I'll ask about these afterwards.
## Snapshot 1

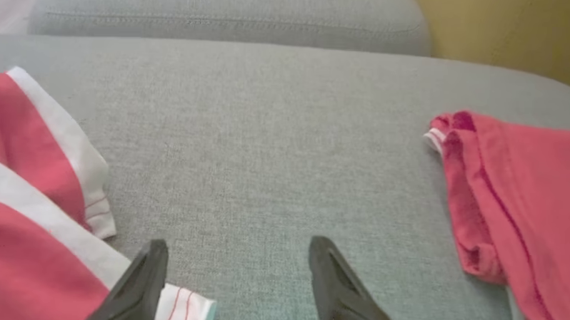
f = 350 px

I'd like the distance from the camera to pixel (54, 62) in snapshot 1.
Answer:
Around 253 millimeters.
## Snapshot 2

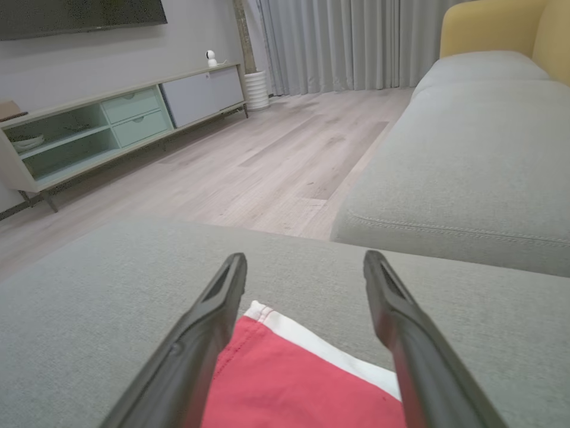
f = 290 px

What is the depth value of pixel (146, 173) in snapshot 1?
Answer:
Around 176 millimeters.
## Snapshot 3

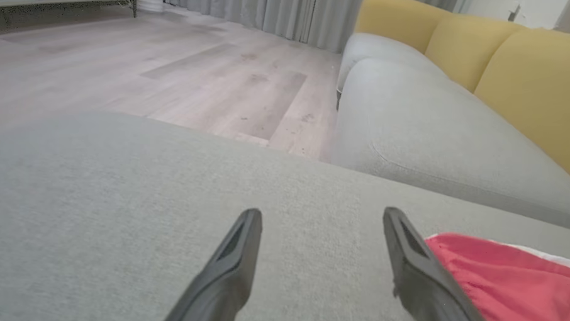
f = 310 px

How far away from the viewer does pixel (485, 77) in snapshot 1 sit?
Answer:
Around 342 millimeters.
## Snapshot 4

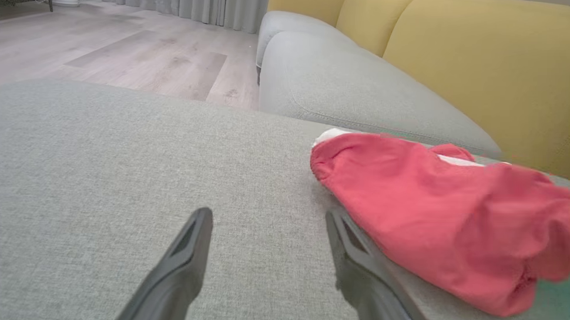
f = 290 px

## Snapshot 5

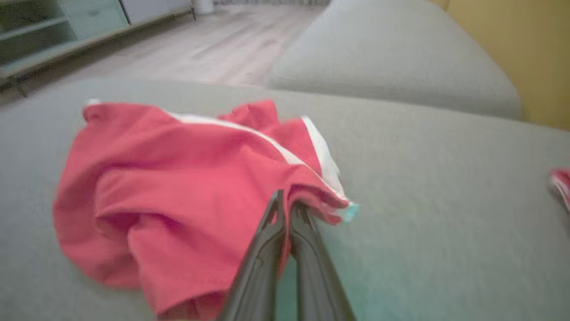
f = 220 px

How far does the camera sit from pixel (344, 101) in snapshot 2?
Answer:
Around 3033 millimeters.
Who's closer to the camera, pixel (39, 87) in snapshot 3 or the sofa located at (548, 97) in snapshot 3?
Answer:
The sofa located at (548, 97) in snapshot 3.
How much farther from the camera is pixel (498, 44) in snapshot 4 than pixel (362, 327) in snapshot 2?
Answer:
644 millimeters.
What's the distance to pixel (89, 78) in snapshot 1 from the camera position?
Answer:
Around 239 millimeters.
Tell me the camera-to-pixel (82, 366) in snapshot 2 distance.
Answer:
Around 261 millimeters.
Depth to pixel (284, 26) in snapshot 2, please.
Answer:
Around 3553 millimeters.
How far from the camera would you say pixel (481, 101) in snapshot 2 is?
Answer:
Around 842 millimeters.
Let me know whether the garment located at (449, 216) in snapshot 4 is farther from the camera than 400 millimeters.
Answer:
No.
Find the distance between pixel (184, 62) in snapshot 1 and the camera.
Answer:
Around 279 millimeters.
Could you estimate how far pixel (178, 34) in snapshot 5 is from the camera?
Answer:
Around 2148 millimeters.
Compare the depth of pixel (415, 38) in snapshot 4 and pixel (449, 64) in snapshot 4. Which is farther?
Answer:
Pixel (415, 38) in snapshot 4.
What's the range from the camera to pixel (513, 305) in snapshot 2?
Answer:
Around 238 millimeters.
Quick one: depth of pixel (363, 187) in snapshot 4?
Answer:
Around 232 millimeters.
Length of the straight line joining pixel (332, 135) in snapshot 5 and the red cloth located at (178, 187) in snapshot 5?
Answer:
Around 168 millimeters.
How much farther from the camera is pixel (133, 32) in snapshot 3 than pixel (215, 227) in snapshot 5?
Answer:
2178 millimeters.
